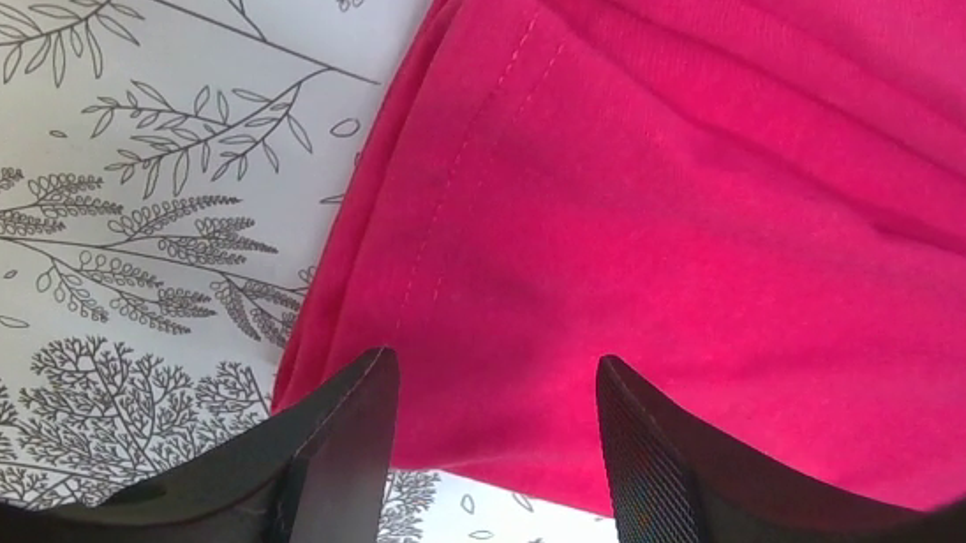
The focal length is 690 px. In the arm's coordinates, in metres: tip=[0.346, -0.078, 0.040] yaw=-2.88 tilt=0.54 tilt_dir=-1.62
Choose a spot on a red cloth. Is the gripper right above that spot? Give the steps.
Red cloth: pixel (725, 127)
Spot straight below the gripper: (476, 329)
Error right in the image ≈ 0.060 m
Error up in the image ≈ 0.046 m
Image right, in the arm's axes = (cos(yaw), sin(yaw)) = (cos(-2.88), sin(-2.88)) = (-0.966, -0.259)
Image up, in the arm's axes = (-sin(yaw), cos(yaw)) = (0.259, -0.966)
Move = error right × image right + error up × image up = 0.060 × (-0.966, -0.259) + 0.046 × (0.259, -0.966) = (-0.046, -0.060) m
Target = tip + move = (0.346, -0.078) + (-0.046, -0.060) = (0.300, -0.138) m
Length of the move = √((-0.046)² + (-0.060)²) = 0.076 m
Lined up (within 0.02 m)? 0.076 ≥ 0.02, so no
